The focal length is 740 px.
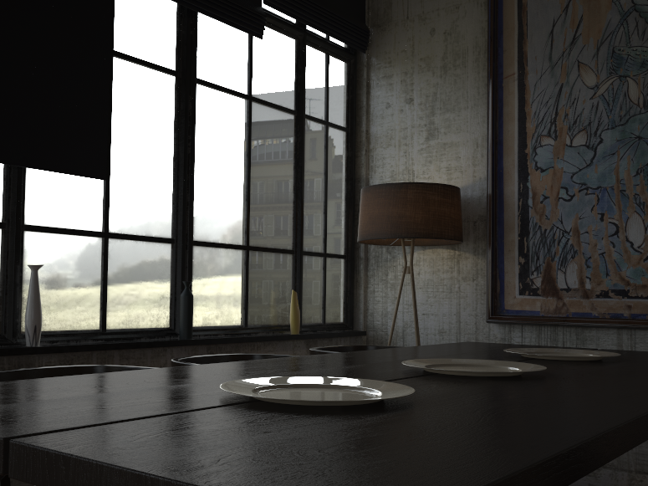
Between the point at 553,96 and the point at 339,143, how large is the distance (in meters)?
1.66

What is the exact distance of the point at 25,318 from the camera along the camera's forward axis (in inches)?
141

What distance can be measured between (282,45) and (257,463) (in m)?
4.64

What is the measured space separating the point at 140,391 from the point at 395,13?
4.79 metres

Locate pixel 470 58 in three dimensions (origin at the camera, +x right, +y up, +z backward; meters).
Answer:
(1.10, 1.39, -5.68)

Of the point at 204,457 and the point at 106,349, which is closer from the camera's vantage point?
the point at 204,457

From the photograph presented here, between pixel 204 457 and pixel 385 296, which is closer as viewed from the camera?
pixel 204 457

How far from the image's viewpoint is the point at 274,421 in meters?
1.59

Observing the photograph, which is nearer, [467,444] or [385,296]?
[467,444]

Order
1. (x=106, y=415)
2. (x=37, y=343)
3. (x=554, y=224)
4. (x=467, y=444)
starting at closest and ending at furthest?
(x=467, y=444)
(x=106, y=415)
(x=37, y=343)
(x=554, y=224)

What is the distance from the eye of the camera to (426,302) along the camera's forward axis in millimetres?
5752

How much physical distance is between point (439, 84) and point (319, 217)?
4.51 feet

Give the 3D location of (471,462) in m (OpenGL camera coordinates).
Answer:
(0.24, -0.36, -1.23)

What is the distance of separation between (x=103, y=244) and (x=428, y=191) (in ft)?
7.26

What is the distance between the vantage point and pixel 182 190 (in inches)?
179

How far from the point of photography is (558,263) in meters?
5.12

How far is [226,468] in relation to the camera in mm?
1141

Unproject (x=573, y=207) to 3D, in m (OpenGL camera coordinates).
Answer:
(1.67, 0.23, -5.10)

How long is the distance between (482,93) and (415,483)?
16.0ft

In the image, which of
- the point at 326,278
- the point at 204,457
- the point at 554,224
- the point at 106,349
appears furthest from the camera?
the point at 326,278

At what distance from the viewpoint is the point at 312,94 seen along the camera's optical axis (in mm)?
5727

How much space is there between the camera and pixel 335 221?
5.93 m

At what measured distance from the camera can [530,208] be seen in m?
5.27
